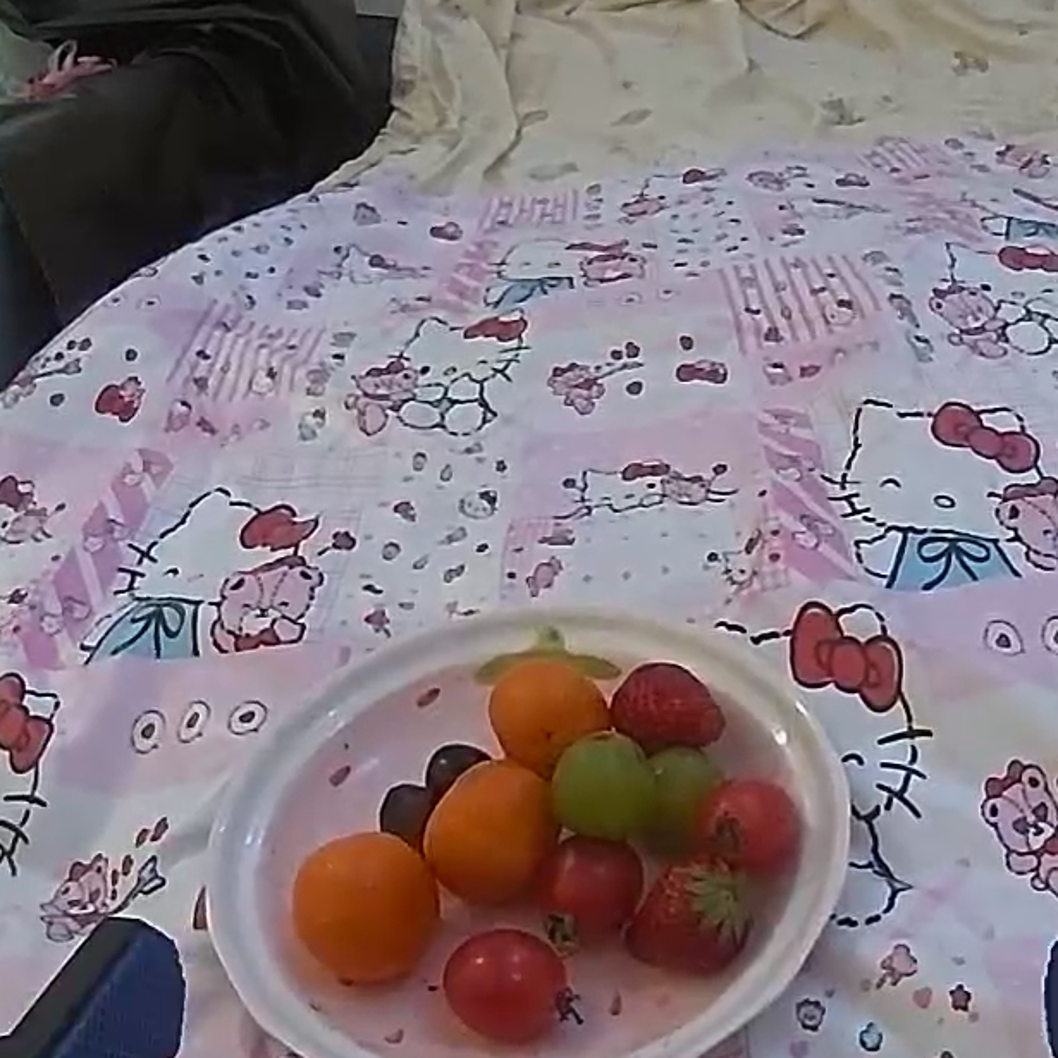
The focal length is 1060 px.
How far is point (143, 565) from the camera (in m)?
0.47
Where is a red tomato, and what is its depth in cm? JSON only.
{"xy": [506, 983], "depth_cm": 28.0}
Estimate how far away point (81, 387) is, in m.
0.54
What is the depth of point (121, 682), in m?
0.40
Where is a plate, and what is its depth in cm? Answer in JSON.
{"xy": [315, 773], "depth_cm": 36.0}
